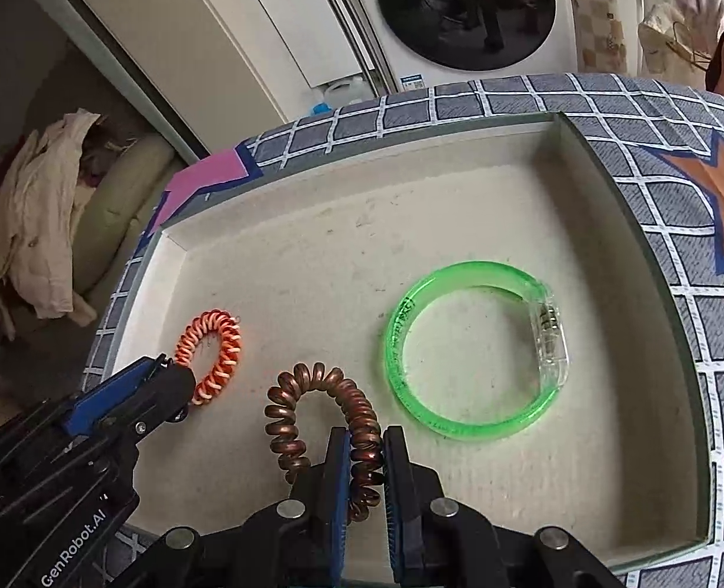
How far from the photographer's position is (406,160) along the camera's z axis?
20.3cm

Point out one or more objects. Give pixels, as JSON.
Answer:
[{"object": "brown coiled hair tie", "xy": [323, 417]}]

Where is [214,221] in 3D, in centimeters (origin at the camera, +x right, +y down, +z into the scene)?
(-10.7, -5.6, 24.6)

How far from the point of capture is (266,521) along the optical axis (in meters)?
0.063

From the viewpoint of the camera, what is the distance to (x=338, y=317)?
178 mm

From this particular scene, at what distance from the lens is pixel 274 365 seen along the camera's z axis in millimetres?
176

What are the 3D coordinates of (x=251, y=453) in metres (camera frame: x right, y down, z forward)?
(-0.053, 0.074, 0.154)

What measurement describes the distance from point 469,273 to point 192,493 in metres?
0.176

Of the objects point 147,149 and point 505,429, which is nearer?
point 505,429

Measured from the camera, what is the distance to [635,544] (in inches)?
3.09

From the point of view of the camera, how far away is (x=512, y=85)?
0.252 meters

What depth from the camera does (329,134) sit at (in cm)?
28.7

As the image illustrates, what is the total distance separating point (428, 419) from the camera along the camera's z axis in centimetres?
12.7

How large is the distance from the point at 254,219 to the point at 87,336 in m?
1.127

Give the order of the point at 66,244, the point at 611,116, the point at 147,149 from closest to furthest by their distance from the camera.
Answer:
the point at 611,116
the point at 66,244
the point at 147,149

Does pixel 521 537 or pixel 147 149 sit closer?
pixel 521 537

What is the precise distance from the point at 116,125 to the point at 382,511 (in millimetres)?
1269

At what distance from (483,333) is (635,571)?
120mm
